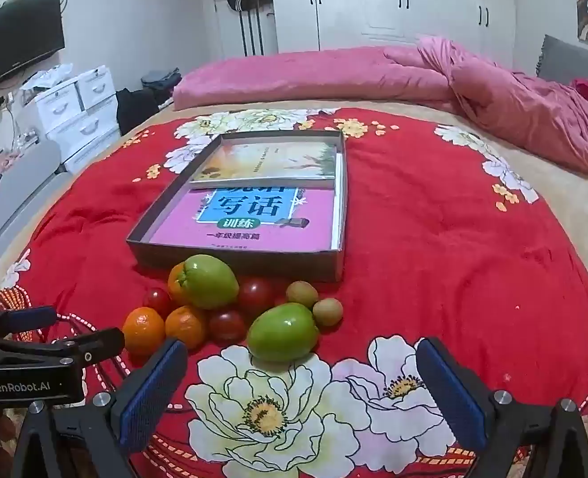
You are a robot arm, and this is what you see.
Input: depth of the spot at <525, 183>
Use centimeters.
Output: 32.0 centimeters
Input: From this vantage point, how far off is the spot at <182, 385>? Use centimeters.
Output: 17.7 centimeters
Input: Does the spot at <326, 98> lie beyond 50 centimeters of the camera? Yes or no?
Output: yes
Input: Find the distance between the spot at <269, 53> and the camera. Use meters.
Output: 2.777 meters
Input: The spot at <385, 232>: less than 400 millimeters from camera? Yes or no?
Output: yes
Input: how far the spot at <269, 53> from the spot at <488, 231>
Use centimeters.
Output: 342.6 centimeters
